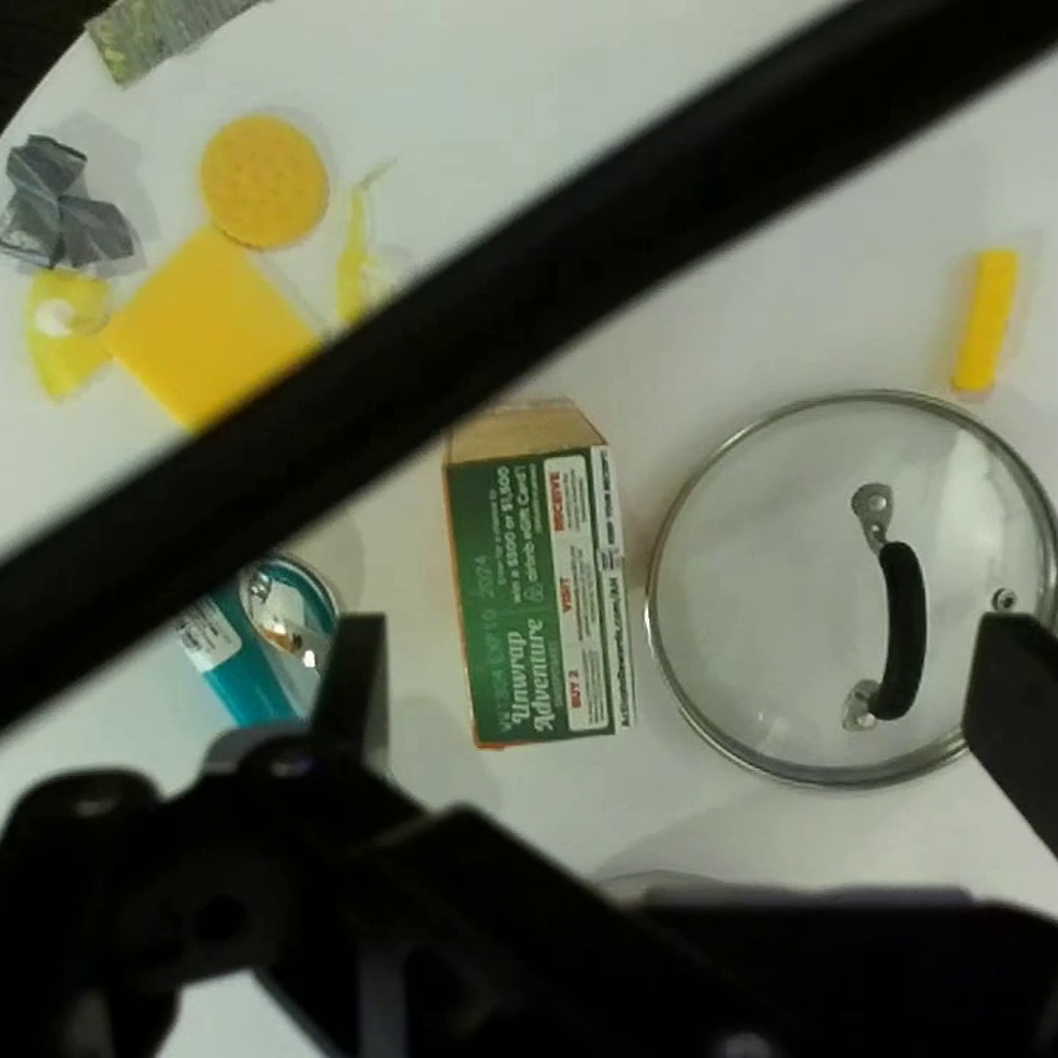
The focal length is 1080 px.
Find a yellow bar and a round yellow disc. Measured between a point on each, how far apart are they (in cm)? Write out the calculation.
Yellow bar: pixel (988, 316), depth: about 41.2 cm
Round yellow disc: pixel (265, 181), depth: about 40.6 cm
Gap in the image plane: about 27.9 cm
Depth gap = 41.2 - 40.6 = 0.6 cm
Distance = sqrt(gap in the image plane^2 + depth gap^2) = sqrt(27.9^2 + 0.6^2) = 27.9 cm
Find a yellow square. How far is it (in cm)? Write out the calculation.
Location: (212, 326)
Edges: (144, 387), (267, 279)
Span in pixels = sqrt((267 - 144)^2 + (387 - 279)^2) = 164 px
Actual span: about 6.4 cm
Distance = focal length * actual span / span in pixels = 1080 * 6.4 / 164 = 42.1 cm
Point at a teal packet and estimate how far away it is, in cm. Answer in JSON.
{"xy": [246, 685], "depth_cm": 42.9}
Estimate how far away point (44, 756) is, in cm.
46.7
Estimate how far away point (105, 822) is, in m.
0.103
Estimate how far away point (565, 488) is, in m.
0.315
